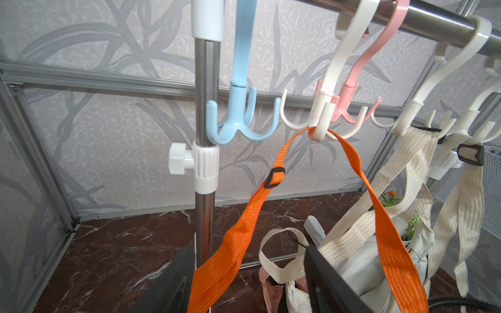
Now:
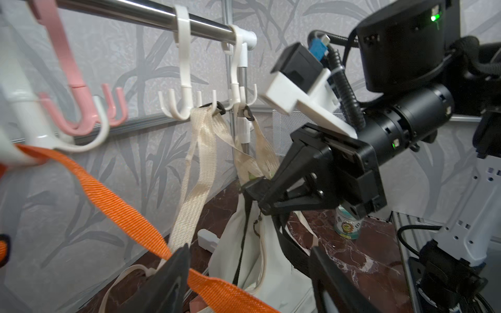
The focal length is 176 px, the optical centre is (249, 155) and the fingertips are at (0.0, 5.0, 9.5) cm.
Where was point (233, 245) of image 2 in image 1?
[368, 266]
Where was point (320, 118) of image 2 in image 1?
out of view
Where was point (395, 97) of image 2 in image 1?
out of view
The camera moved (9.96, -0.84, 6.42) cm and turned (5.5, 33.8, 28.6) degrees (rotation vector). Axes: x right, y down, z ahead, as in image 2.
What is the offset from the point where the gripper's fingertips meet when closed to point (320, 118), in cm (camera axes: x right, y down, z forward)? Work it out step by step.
In image 1: out of view, so can't triangulate
Estimated depth ≈ 15.4 cm
Right of the camera ≈ 6.2 cm
Down from the camera ≈ -3.0 cm
Offset = (right, down, depth) - fingertips = (6.2, -3.0, 15.4) - (0.0, 5.0, 9.5) = (6.2, -8.0, 5.9) cm
Between the fingers? no
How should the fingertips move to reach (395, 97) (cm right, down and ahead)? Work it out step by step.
In image 1: out of view, so can't triangulate
Estimated depth ≈ 17.0 cm
Right of the camera ≈ 14.2 cm
Down from the camera ≈ -5.3 cm
Offset = (right, down, depth) - fingertips = (14.2, -5.3, 17.0) - (0.0, 5.0, 9.5) = (14.2, -10.3, 7.5) cm
Between the fingers? no
